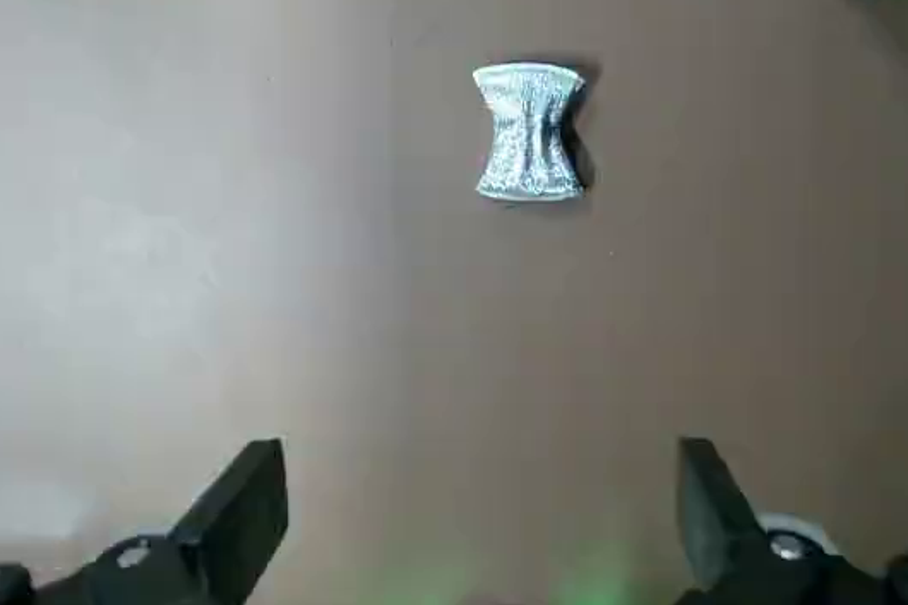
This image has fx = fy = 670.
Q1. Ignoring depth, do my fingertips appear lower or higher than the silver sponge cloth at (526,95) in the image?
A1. lower

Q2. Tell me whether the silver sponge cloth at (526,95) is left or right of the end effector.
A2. right

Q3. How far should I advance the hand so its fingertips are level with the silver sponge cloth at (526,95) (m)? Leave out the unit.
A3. 0.430

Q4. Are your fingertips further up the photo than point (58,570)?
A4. yes

